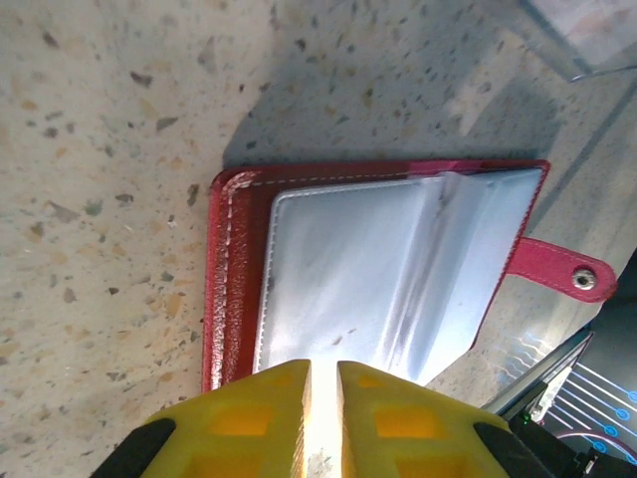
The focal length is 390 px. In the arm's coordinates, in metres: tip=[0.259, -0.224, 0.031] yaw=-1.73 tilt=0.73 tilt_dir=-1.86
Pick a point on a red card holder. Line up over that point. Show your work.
Red card holder: at (378, 270)
Spot straight below the gripper: (287, 345)
Gap right in the picture: about 0.034 m
Gap up in the picture: about 0.009 m
Picture right, in the arm's axes = (cos(yaw), sin(yaw)) = (cos(-1.73), sin(-1.73)) = (-0.159, -0.987)
Picture up, in the arm's axes = (-sin(yaw), cos(yaw)) = (0.987, -0.159)
Move = gap right * picture right + gap up * picture up = 0.034 * (-0.159, -0.987) + 0.009 * (0.987, -0.159) = (0.003, -0.035) m
New position = tip + move = (0.259, -0.224) + (0.003, -0.035) = (0.262, -0.259) m
Distance to move = sqrt(0.003^2 + (-0.035)^2) = 0.035 m
Lined up before moving (within 0.02 m)? 0.035 >= 0.02, so no
